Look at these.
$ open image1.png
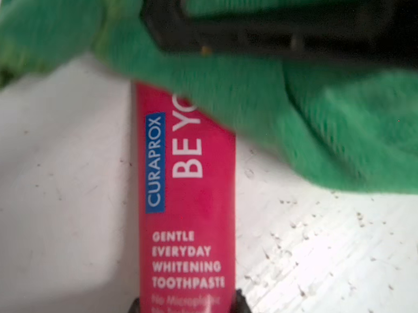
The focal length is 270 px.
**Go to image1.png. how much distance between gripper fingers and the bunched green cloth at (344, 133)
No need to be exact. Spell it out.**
seven centimetres

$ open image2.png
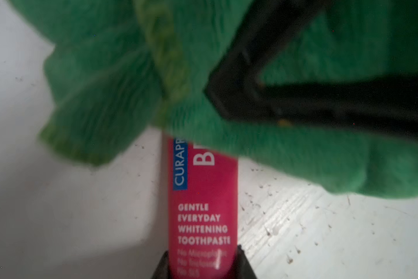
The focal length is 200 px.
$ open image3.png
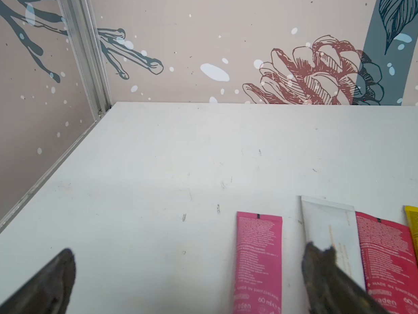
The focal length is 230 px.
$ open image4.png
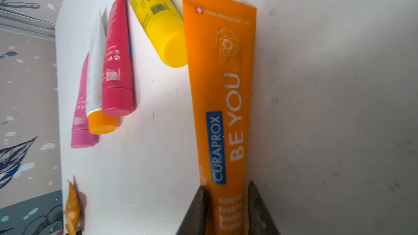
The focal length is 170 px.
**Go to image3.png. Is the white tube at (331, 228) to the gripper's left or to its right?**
right

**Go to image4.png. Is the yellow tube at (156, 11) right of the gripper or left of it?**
left

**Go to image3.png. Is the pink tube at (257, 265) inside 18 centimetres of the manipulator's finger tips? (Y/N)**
Y

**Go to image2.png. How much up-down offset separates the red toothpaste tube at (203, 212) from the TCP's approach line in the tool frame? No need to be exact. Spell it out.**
up by three centimetres

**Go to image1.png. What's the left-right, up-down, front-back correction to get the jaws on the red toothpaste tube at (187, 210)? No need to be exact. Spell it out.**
right by zero centimetres; up by four centimetres; forward by zero centimetres

